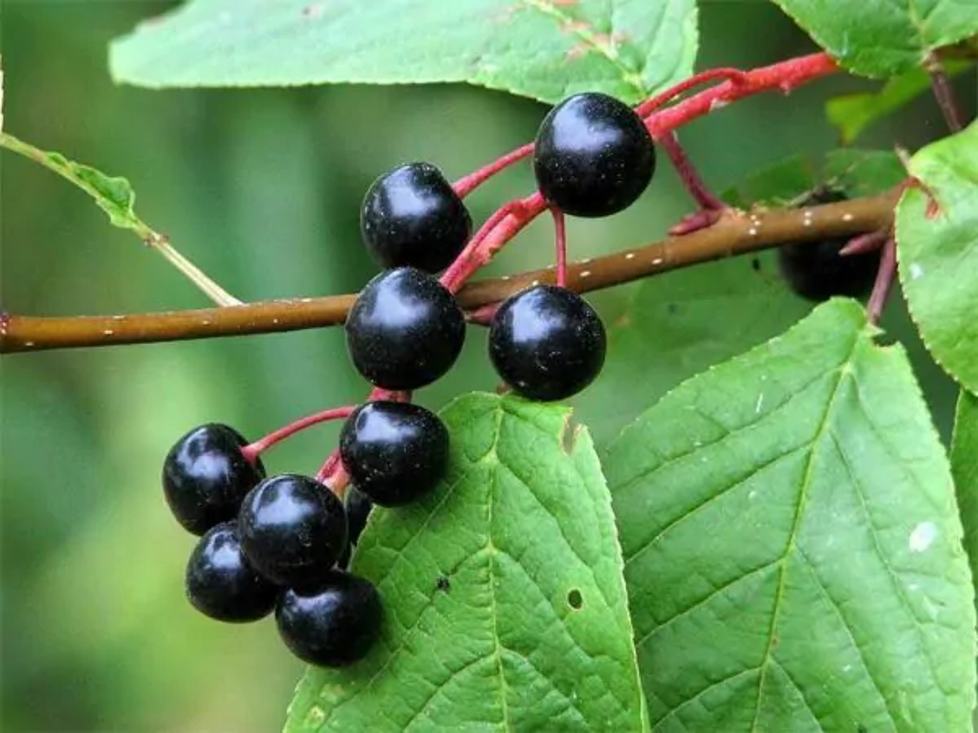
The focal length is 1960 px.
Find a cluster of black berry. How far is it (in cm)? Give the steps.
Location: (398, 362)
Edge pixels: (222, 616), (618, 103)
Size in pixels = √((618 - 222)² + (616 - 103)²) = 648 px
Physical size ≈ 4.1 cm
Depth = focal length × physical size / size in pixels = 1960 × 4.1 / 648 = 12.4 cm
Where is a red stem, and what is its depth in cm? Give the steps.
Location: (659, 127)
Edge pixels: (317, 474), (825, 54)
Size in pixels = √((825 - 317)² + (474 - 54)²) = 659 px
Physical size ≈ 4.6 cm
Depth = focal length × physical size / size in pixels = 1960 × 4.6 / 659 = 13.7 cm
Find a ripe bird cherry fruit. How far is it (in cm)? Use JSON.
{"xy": [592, 155], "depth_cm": 12.5}
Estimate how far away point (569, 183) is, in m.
0.126
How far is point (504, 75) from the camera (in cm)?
14.7
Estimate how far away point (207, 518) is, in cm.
13.0
